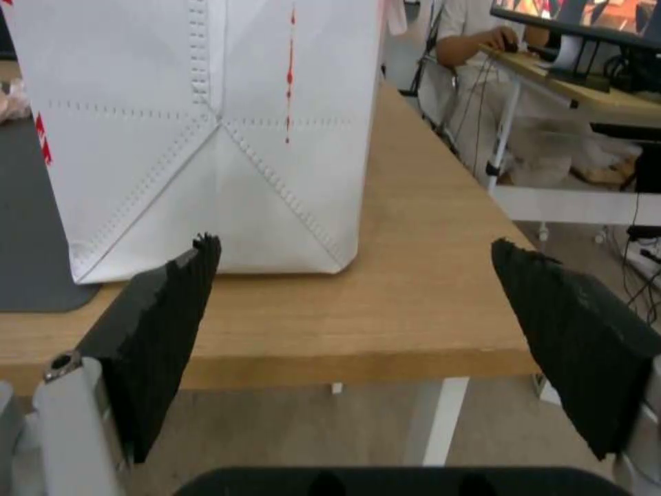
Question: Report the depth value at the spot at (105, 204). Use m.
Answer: Looks like 0.217 meters.

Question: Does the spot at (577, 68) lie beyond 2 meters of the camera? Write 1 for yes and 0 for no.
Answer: 0

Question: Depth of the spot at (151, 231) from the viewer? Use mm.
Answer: 228 millimeters from the camera.

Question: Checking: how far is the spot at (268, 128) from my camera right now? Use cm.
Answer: Around 21.0 centimeters.

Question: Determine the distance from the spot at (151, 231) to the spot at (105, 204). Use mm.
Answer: It comes to 30 millimeters.

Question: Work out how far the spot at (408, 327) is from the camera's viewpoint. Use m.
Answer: Close to 0.263 meters.

